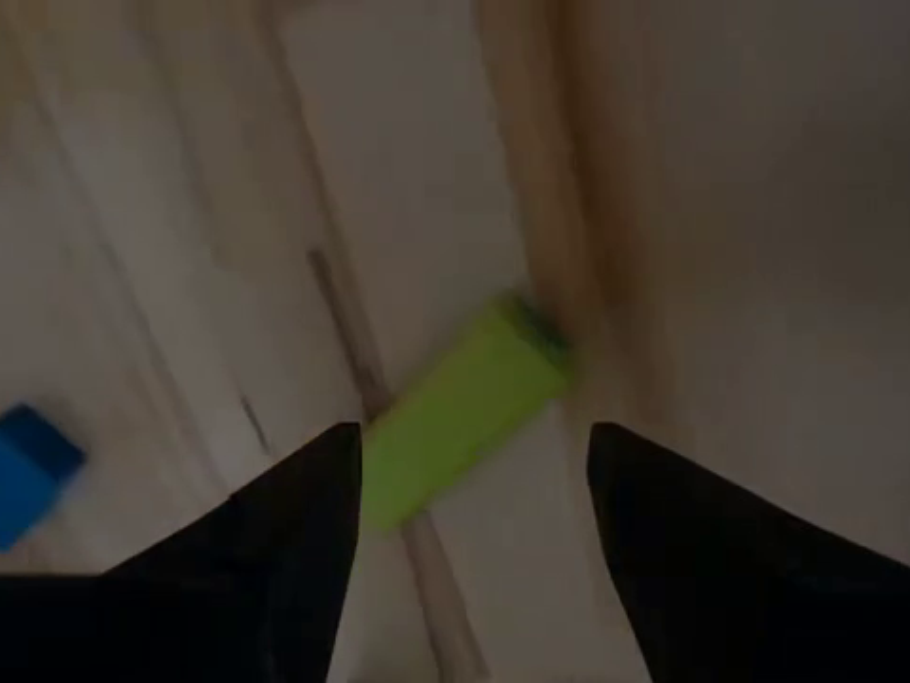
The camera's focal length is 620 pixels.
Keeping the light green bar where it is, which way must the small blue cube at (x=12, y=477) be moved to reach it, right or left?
Right
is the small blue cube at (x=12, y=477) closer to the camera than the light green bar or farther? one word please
Farther
